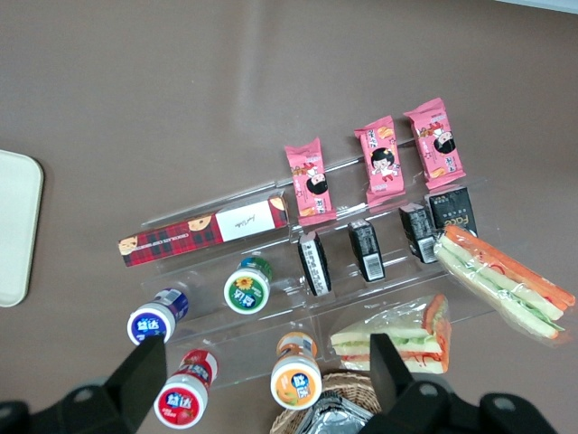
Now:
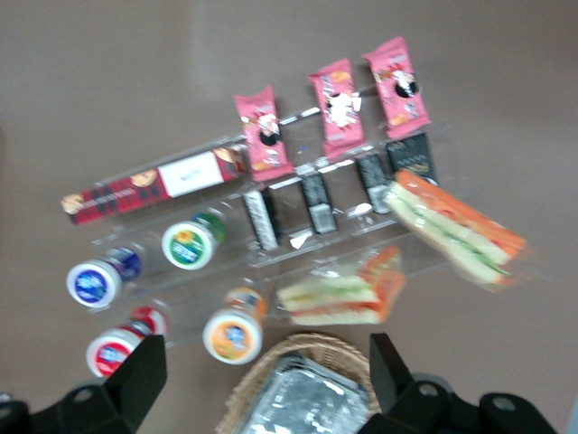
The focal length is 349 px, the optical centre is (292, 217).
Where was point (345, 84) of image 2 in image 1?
[388, 139]
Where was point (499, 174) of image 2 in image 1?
[526, 221]
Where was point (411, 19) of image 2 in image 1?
[444, 79]
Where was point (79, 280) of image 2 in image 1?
[138, 324]
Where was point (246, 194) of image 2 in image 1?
[303, 243]
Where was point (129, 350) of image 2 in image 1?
[194, 395]
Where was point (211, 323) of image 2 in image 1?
[278, 370]
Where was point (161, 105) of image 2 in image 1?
[208, 150]
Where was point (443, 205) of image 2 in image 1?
[493, 260]
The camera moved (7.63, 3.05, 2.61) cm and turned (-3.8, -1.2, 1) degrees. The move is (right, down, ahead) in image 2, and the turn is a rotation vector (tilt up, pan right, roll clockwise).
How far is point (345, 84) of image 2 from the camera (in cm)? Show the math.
Match in image 1: (388, 139)
Lens distortion: small
With the camera's turn undone = (388, 139) rotated by (3.8, 1.2, -1) degrees = (396, 112)
Shift in x = 396 - 345 = 51 px
Pixels from centre = 396 - 292 = 104 px
Depth = (focal length * move right - pixels from centre * move ahead) / shift = (349 * 7.63 - 104 * 2.61) / 51 = (2662.87 - 271.44) / 51 = 2391.43 / 51 = 46.9 cm
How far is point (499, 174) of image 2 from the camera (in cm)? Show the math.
Match in image 1: (526, 221)
Lens distortion: small
With the camera's turn undone = (526, 221) rotated by (3.8, 1.2, -1) degrees = (537, 194)
Shift in x = 537 - 499 = 38 px
Pixels from centre = 537 - 292 = 245 px
Depth = (focal length * move right - pixels from centre * move ahead) / shift = (349 * 7.63 - 245 * 2.61) / 38 = (2662.87 - 639.45) / 38 = 2023.42 / 38 = 53.2 cm
